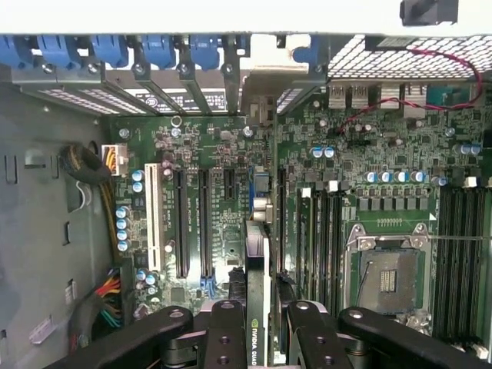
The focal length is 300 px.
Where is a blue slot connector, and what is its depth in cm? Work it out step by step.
Position in the image: (110, 48)
Edges: (94, 51), (127, 51)
Apparent span = 127 − 94 = 33 px
True span ≈ 1.3 cm
Depth = focal length × true span / apparent span = 300 × 1.3 / 33 = 11.8 cm
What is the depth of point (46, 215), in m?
0.172
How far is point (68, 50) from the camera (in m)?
0.122
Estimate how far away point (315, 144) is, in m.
0.249
